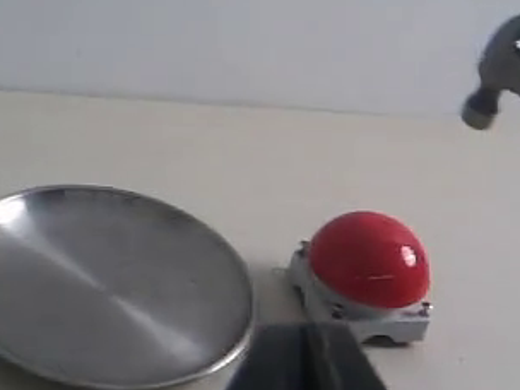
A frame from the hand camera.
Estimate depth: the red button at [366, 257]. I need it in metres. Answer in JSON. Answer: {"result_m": 0.573}
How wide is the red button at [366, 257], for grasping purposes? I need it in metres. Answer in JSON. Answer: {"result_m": 0.082}
